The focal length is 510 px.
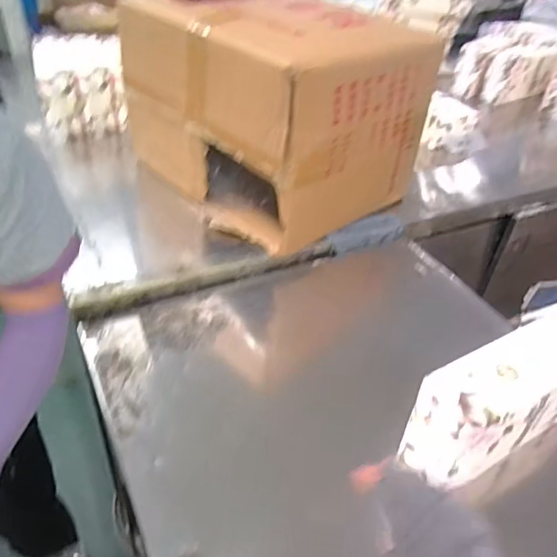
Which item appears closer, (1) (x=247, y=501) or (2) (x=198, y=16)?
(1) (x=247, y=501)

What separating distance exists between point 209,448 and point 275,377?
463mm

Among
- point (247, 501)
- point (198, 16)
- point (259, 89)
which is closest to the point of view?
point (247, 501)

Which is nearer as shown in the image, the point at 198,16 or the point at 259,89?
the point at 259,89

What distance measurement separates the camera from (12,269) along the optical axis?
0.560 m

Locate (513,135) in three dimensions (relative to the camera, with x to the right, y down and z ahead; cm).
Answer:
(87.4, -53.3, 191.3)

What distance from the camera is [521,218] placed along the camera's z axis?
1.344m

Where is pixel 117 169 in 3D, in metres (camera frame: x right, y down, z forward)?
(-0.448, -0.303, 1.440)

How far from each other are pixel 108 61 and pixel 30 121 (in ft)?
1.961

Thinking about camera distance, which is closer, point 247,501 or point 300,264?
point 247,501

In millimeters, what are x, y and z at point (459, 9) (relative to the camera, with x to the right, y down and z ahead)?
(709, -1049, 2016)

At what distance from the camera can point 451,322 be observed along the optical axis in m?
1.036

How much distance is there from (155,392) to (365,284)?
52.2 cm

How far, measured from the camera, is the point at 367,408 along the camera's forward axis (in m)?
1.124

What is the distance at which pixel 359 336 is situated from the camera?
1126 mm

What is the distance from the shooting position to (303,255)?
1.029 m

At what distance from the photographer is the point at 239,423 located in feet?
2.506

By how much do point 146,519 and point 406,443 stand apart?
349mm

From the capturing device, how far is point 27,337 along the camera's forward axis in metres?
0.607

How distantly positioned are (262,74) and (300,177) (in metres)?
0.179

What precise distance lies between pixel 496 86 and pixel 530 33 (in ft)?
1.288

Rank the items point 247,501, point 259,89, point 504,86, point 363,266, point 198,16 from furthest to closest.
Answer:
point 504,86
point 363,266
point 198,16
point 259,89
point 247,501

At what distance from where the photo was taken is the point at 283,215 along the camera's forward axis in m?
0.931
